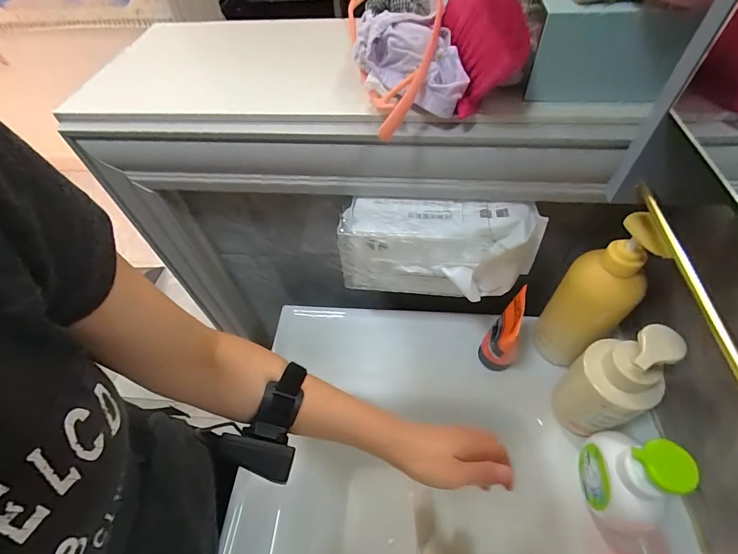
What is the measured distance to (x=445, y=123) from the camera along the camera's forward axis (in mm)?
380

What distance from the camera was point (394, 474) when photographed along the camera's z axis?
1.859ft

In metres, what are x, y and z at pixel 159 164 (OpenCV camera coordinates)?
(-0.245, -0.132, 0.431)

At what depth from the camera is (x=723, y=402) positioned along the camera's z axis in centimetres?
34.9

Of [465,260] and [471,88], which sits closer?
[471,88]

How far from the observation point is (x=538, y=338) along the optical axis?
1.674 feet

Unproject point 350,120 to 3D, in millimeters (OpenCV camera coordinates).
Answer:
(-20, -164, 387)

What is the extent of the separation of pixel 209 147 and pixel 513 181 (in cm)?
33.6

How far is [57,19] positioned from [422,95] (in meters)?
1.83

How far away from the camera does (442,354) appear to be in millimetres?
576

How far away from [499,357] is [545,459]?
0.434 ft

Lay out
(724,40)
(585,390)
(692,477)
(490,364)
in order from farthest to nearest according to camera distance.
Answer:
(490,364)
(585,390)
(692,477)
(724,40)

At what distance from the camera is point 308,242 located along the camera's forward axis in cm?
56.7

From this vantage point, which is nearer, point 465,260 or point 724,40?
point 724,40

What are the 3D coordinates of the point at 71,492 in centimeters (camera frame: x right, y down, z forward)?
(-16.1, 11.6, 19.9)

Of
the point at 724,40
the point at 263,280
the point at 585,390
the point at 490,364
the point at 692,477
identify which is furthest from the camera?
the point at 263,280

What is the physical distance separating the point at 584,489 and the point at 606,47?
457 millimetres

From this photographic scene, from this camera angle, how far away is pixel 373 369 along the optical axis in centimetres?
61.4

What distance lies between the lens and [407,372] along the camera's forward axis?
60.1 cm

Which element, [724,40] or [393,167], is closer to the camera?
[724,40]

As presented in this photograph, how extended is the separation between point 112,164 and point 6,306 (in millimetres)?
329

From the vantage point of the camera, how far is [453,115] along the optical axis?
37.0 cm

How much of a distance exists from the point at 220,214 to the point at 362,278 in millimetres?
229
